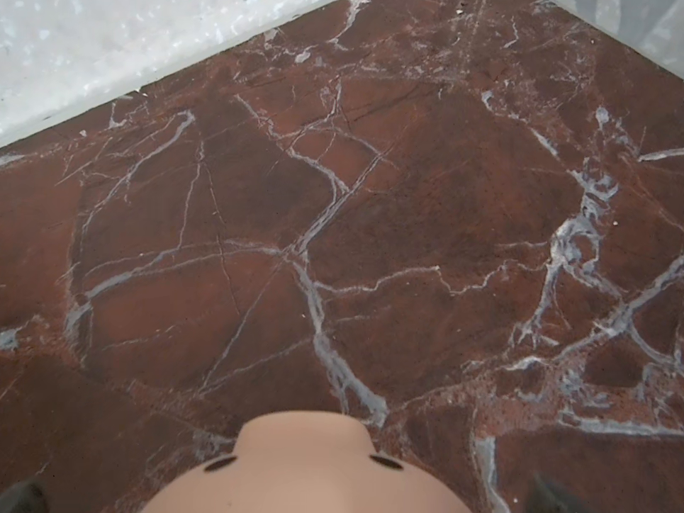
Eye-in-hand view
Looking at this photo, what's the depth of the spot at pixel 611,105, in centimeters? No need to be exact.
30
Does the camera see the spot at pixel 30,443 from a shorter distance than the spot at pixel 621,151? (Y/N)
Y.
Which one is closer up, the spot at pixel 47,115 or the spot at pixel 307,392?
spot at pixel 307,392
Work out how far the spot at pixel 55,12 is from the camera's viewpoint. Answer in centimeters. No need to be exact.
25
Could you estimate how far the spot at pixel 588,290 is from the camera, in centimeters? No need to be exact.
23
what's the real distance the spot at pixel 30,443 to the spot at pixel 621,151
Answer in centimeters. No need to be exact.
32
